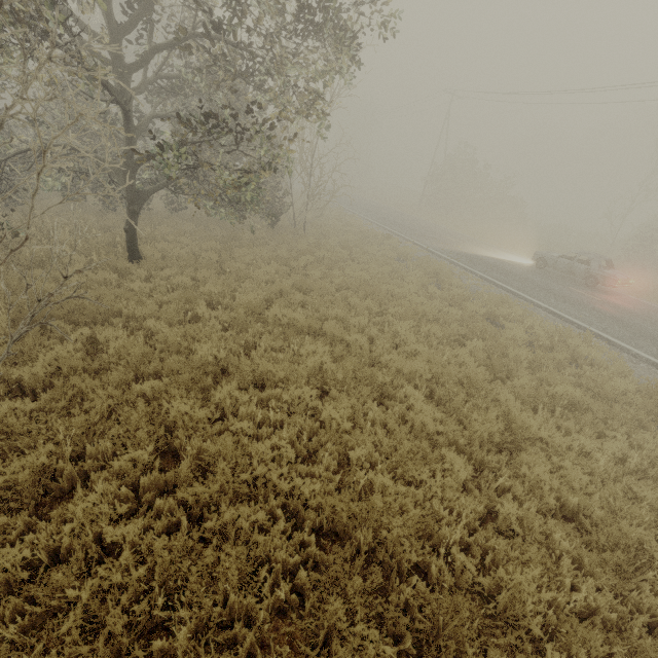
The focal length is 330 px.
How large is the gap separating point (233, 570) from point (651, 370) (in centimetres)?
1174

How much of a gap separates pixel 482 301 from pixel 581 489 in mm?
7900

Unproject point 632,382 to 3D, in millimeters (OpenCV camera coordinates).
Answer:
(7268, 1291, 7871)

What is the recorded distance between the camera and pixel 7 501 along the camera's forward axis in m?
3.86

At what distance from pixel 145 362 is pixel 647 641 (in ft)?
24.4

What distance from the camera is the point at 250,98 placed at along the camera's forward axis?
8328 mm

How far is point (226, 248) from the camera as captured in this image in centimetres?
1235

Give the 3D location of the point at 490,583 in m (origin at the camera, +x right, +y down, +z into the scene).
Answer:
(1.80, 2.83, 3.66)

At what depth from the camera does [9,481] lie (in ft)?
12.0

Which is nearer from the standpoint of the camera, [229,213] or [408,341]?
[408,341]

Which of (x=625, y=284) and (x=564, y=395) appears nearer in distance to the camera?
(x=564, y=395)

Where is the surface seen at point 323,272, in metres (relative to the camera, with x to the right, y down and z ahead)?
(-0.22, -2.13, 12.52)

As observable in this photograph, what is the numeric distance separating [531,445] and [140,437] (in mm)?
6193

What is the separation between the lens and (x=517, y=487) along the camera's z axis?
479 cm

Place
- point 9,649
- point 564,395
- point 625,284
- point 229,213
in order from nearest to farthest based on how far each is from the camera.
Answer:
point 9,649 → point 564,395 → point 229,213 → point 625,284

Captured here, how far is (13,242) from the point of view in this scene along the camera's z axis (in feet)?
31.1

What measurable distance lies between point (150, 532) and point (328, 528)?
2.01 meters

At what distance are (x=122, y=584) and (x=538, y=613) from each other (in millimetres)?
4101

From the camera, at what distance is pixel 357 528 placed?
3920mm

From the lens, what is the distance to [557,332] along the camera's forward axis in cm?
958

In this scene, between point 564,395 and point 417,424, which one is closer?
point 417,424

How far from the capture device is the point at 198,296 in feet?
27.8

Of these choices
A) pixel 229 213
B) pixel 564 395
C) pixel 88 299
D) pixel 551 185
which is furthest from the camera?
pixel 551 185
